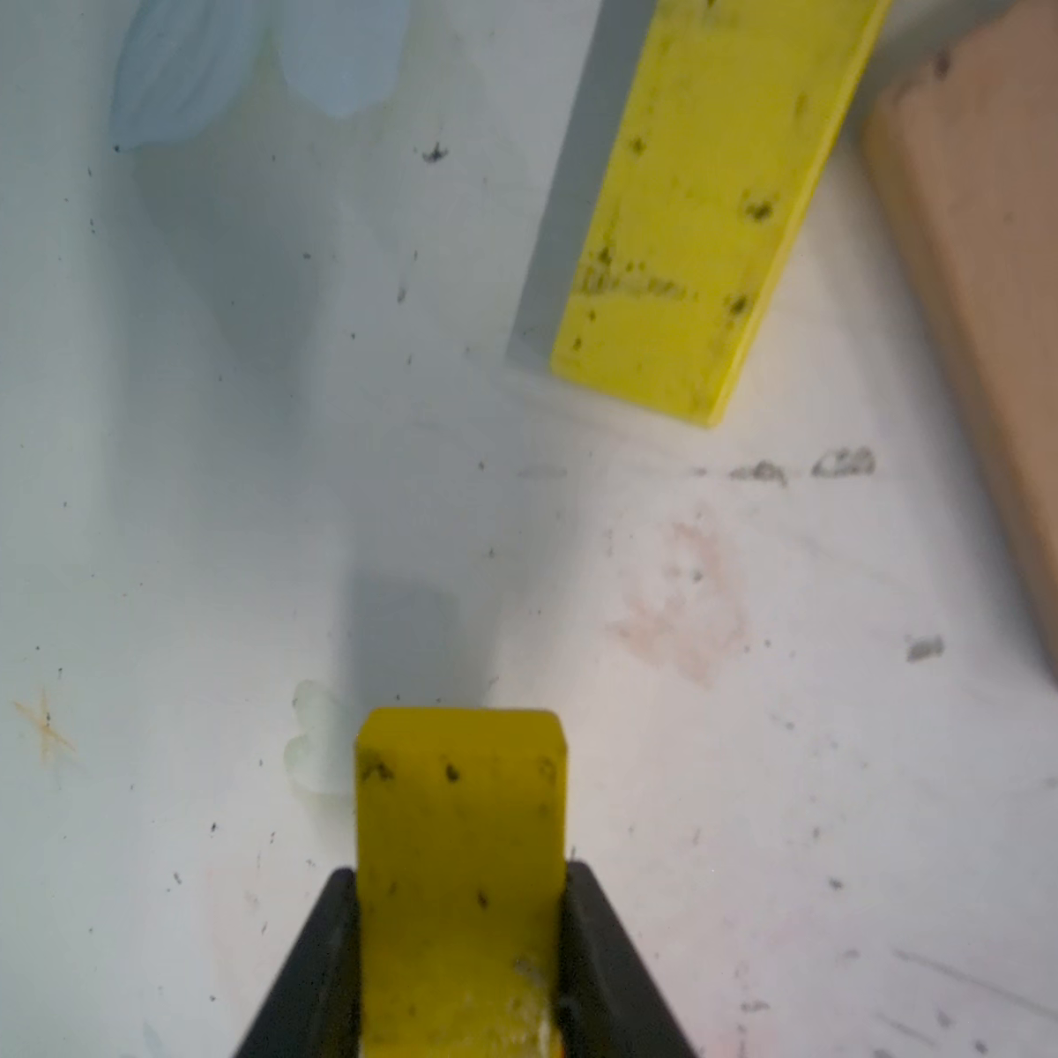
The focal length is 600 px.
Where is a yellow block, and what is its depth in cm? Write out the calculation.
Location: (748, 75)
Opposite edges: (612, 148), (802, 215)
Span in pixels = √((802 − 612)² + (215 − 148)²) = 201 px
Physical span ≈ 3.0 cm
Depth = focal length × physical span / span in pixels = 600 × 3.0 / 201 = 9.0 cm
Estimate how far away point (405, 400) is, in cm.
13.4
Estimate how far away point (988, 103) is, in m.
0.076
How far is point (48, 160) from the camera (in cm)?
17.3
